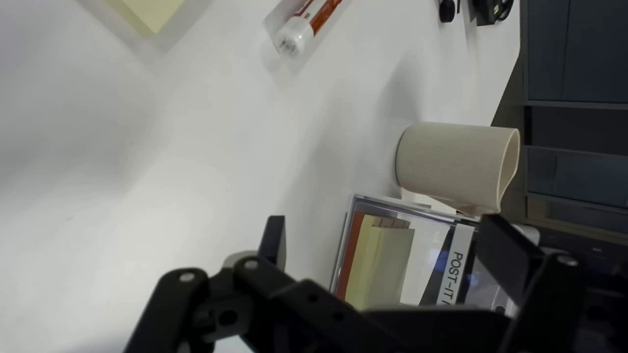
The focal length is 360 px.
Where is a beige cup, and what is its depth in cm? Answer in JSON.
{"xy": [457, 162], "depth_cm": 33.5}
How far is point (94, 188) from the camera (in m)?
0.153
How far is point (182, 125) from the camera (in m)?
0.180
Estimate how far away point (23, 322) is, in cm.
14.2
